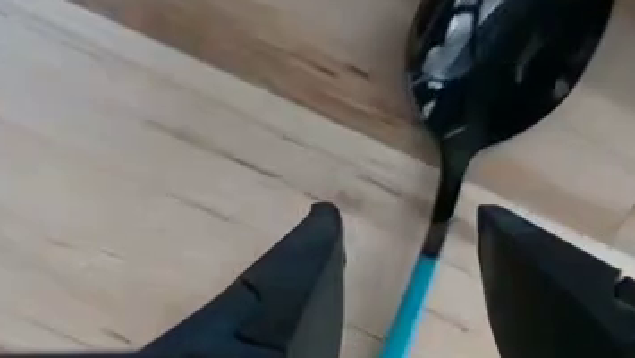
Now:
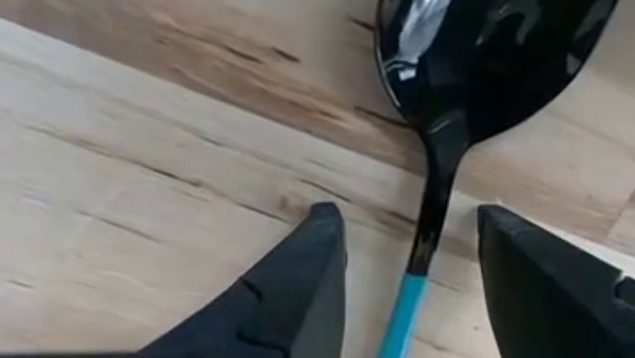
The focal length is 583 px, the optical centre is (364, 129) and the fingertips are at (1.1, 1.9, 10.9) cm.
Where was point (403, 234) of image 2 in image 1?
[425, 220]
